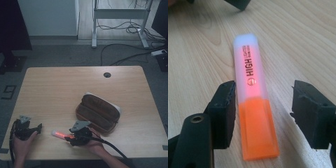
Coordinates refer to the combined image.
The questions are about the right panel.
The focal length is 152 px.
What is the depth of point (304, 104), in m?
0.081
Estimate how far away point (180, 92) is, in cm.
14.3
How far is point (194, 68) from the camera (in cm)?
15.8
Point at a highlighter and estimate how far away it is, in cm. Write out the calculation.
Position in the image: (252, 105)
Opposite edges: (238, 98), (267, 95)
Size in pixels = √((267 − 238)² + (98 − 95)²) = 29 px
Physical size ≈ 2.3 cm
Depth = focal length × physical size ÷ size in pixels = 152 × 2.3 ÷ 29 = 12.1 cm
